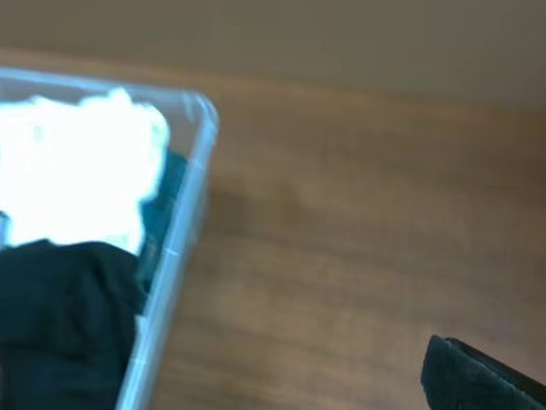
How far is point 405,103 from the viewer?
576mm

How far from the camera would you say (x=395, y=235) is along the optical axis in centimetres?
48.9

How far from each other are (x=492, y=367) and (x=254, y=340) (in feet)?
1.206

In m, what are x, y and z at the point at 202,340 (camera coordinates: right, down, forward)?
(-0.070, 0.133, 0.427)

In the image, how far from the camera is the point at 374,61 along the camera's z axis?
534mm

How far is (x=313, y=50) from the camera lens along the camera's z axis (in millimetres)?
531

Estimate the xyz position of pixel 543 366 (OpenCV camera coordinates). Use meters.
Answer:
(0.247, 0.148, 0.433)

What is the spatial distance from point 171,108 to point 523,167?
1.338ft

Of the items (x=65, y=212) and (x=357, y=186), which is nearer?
(x=65, y=212)

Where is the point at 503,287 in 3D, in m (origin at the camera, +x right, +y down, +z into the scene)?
(0.229, 0.083, 0.467)

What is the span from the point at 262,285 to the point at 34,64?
459 mm

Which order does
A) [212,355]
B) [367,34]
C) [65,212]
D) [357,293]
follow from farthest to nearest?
[367,34] → [357,293] → [212,355] → [65,212]

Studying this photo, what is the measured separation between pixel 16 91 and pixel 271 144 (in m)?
0.288

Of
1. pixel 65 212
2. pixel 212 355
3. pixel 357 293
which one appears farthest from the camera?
pixel 357 293

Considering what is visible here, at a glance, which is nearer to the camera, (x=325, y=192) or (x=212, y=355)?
(x=212, y=355)

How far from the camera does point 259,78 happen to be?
0.587m

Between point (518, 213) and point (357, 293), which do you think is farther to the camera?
point (518, 213)

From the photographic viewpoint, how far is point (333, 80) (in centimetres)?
57.3

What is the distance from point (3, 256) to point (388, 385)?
1.146ft

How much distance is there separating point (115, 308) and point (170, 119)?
19.5 centimetres

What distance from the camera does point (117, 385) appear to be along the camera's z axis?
280 mm

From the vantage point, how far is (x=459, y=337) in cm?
44.2

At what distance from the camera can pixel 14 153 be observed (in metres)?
0.366
